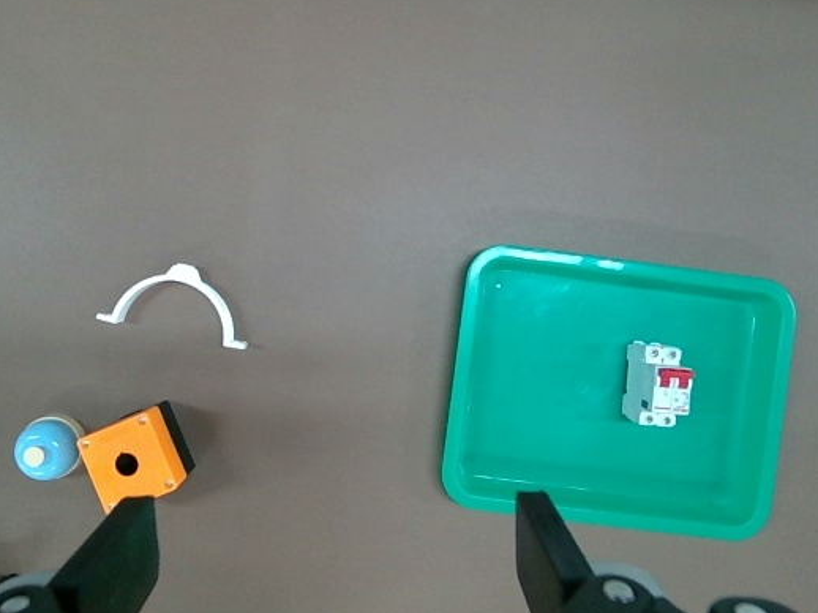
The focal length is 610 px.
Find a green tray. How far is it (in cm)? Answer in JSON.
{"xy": [550, 319], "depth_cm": 62.9}
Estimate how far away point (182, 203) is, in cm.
62.5
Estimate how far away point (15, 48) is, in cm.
62.2
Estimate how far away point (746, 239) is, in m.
0.630
